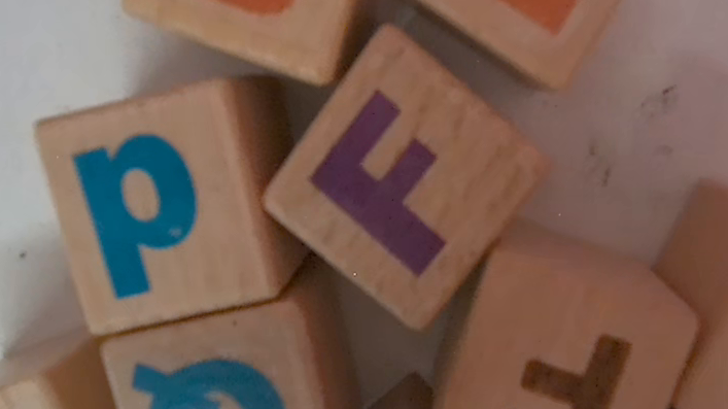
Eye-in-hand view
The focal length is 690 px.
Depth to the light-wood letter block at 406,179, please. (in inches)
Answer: 3.7 inches
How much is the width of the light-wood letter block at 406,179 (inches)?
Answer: 1.1 inches
